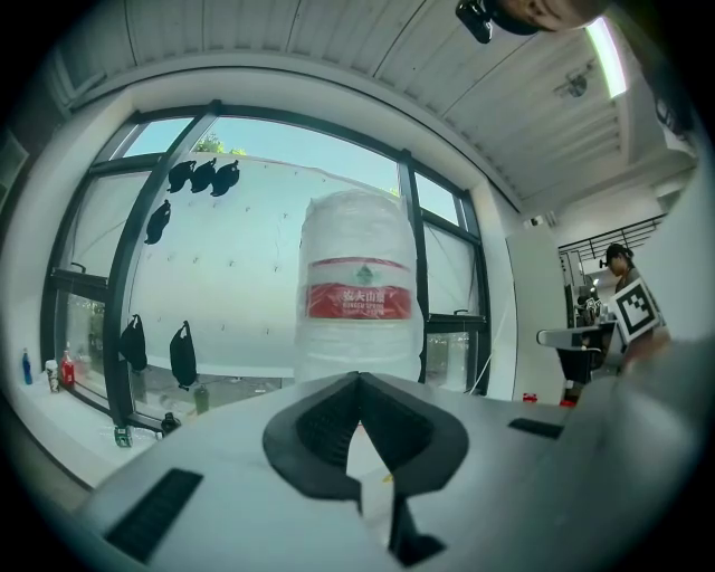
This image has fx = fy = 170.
Question: From this vantage point, how far off is point (499, 308)? Tell me briefly.
Answer: From the lens, point (499, 308) is about 1.309 m away.

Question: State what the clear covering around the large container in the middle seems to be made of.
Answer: It seems to be made of thin plastic.

Question: depth of point (463, 304)
Use a full sentence.
Answer: From the viewpoint of this photo, point (463, 304) is 1.308 m away.

Question: What's the z-distance of the bottle located at (354, 289) from the camera? Tell me briefly.
Answer: The depth of the bottle located at (354, 289) is 0.264 m.

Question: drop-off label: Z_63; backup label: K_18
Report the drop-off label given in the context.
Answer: The drop-off label is Z_63.

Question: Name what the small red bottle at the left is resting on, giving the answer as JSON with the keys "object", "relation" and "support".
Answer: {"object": "small red bottle", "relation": "on", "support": "white window sill"}

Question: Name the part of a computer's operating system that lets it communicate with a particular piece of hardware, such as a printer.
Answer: A device driver

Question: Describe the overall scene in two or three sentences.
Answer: A fisheye view from a gripper shows a room with a large dark-framed window and a white ribbed ceiling. A big, pale wrapped container with a red label stands in front of the window, and several small bottles and containers sit along the sill at the left. A person in a dark cap is in the background at the right.

